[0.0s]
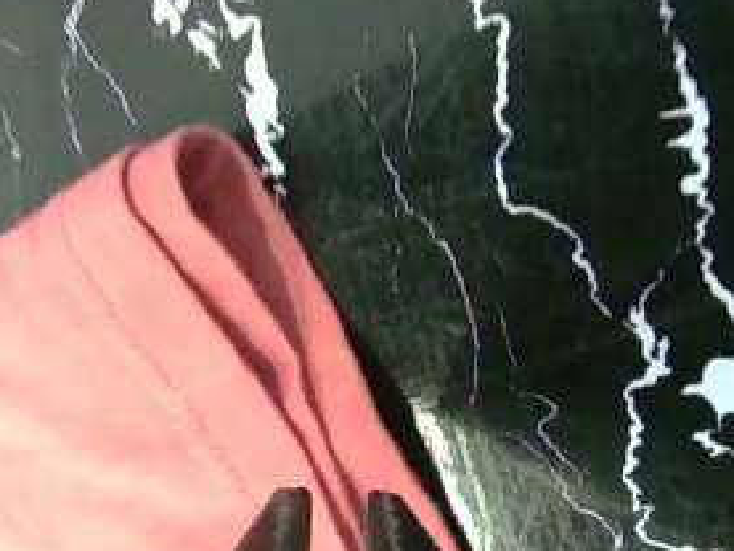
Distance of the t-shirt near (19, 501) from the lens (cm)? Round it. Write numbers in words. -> Twenty centimetres
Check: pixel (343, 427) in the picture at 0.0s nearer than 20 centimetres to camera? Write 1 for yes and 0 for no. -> 1
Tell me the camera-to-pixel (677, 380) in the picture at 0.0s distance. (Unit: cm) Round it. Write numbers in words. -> Fifteen centimetres
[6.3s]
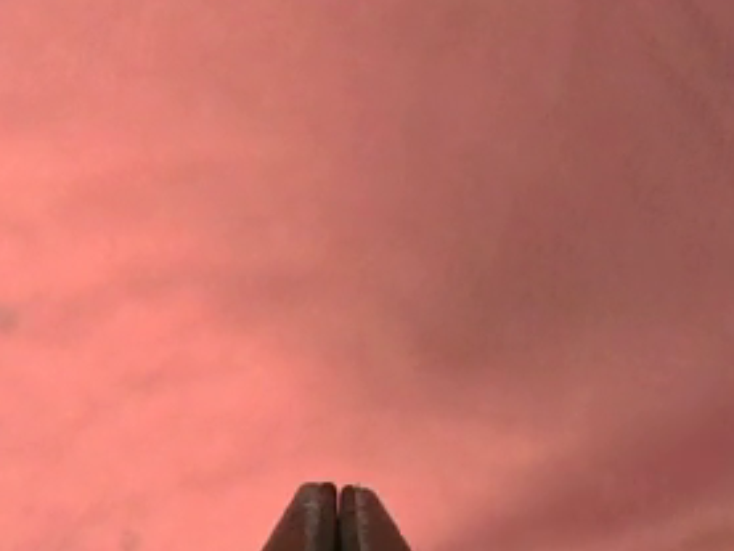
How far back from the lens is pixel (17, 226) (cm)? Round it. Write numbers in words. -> Eighteen centimetres
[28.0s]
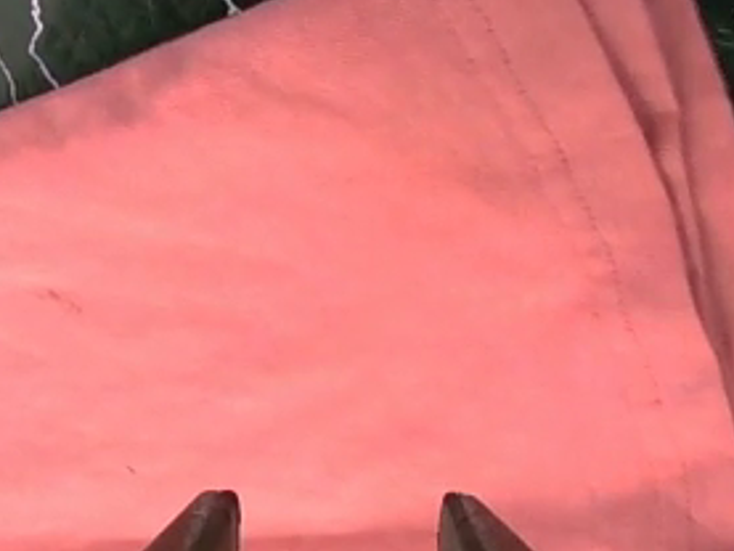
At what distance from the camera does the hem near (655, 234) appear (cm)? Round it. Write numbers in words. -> Nineteen centimetres
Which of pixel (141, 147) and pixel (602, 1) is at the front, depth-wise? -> Pixel (602, 1)
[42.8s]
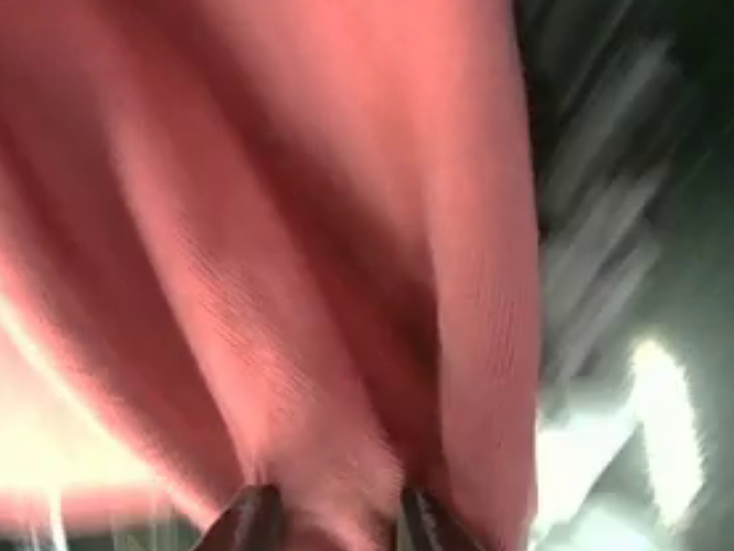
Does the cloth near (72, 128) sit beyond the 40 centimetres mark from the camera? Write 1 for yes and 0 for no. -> 0
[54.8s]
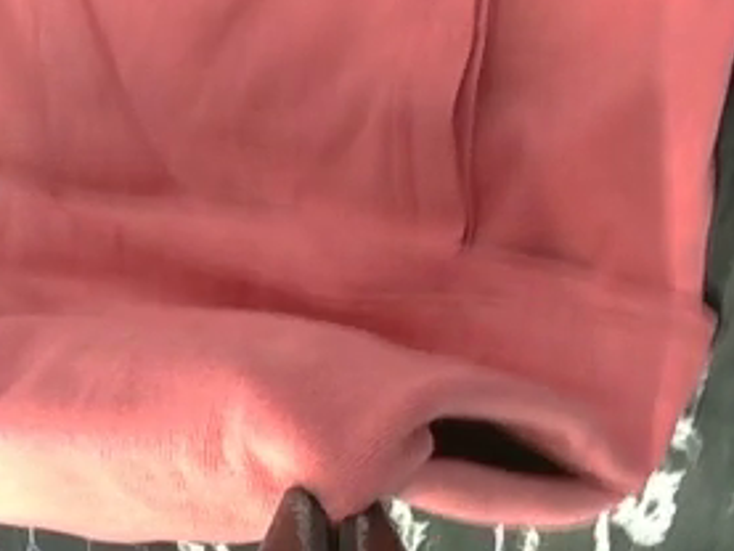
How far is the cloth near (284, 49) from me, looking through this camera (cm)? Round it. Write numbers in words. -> Thirty centimetres
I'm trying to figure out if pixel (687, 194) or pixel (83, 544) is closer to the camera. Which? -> Pixel (687, 194)
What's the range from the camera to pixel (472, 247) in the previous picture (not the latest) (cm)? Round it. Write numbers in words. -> Thirteen centimetres
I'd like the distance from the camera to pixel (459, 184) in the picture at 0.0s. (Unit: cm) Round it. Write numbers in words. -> Sixteen centimetres
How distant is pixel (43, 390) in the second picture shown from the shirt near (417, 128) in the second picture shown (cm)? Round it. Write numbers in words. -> Nine centimetres
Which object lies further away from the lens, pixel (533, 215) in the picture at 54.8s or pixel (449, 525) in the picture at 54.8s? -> Pixel (449, 525) in the picture at 54.8s
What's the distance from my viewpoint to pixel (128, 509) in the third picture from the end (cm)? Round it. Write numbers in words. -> Twenty-nine centimetres
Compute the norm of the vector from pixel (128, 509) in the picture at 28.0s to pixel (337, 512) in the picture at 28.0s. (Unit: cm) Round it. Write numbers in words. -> Seven centimetres
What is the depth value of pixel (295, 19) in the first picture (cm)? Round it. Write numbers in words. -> Seventeen centimetres
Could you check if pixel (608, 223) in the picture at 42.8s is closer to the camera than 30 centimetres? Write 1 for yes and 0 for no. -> 1
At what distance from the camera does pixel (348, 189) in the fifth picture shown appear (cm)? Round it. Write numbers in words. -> Thirty centimetres
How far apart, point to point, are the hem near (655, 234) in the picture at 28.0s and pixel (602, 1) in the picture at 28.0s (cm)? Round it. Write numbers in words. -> Four centimetres
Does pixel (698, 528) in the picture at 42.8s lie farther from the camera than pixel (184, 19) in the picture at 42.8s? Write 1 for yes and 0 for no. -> 1
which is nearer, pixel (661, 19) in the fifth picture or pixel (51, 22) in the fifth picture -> Pixel (661, 19) in the fifth picture
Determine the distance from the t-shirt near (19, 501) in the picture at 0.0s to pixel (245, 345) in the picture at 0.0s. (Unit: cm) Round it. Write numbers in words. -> Seven centimetres
